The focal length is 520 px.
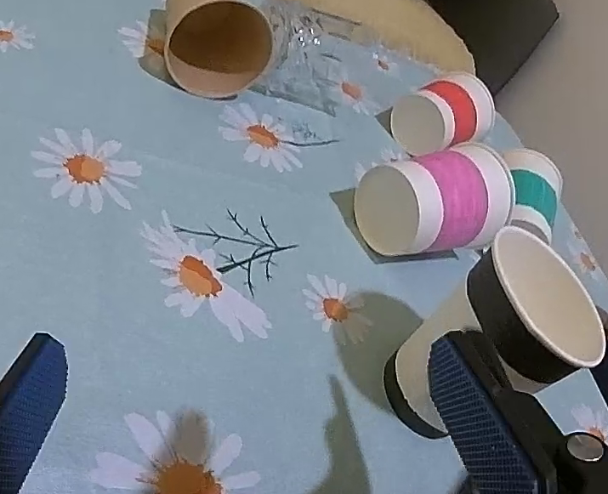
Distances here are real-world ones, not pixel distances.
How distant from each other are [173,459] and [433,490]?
126mm

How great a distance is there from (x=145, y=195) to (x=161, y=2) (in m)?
0.23

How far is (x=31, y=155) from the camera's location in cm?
21.8

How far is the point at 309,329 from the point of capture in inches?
9.82

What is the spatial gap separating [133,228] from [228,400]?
88 millimetres

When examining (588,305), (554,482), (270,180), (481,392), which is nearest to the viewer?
(554,482)

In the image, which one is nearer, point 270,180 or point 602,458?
point 602,458

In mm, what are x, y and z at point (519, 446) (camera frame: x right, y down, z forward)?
(38, 35, 81)

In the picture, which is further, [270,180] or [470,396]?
[270,180]

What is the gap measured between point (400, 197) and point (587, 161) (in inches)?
30.10

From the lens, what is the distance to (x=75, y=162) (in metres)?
0.23

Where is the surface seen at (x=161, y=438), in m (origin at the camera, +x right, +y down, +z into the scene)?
(-0.049, 0.069, 0.174)

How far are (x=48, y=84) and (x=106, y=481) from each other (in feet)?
0.68

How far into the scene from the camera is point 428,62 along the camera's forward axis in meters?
0.95

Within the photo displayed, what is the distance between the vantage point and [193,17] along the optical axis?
0.31 m

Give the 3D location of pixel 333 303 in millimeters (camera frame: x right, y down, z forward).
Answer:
(16, 29, 271)

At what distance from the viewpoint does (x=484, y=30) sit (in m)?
1.02

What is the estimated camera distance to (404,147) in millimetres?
443

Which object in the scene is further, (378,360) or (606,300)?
(606,300)

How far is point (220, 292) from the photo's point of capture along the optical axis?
23.4 cm

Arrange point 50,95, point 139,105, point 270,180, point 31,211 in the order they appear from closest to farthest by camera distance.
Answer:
point 31,211, point 50,95, point 139,105, point 270,180

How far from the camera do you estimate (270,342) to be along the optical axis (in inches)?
9.11

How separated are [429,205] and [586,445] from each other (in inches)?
8.65
